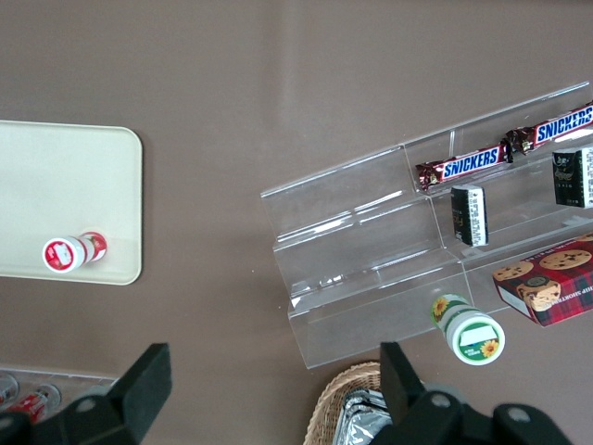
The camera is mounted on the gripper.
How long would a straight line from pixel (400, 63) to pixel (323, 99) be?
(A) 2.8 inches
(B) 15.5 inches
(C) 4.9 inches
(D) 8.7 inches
(C)
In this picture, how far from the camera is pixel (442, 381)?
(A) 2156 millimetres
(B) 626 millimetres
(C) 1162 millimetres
(B)
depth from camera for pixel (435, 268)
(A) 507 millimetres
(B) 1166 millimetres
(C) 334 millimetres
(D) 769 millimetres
(A)
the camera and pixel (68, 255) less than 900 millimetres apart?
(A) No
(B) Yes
(B)
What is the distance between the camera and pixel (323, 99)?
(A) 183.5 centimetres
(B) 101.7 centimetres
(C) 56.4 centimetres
(C)
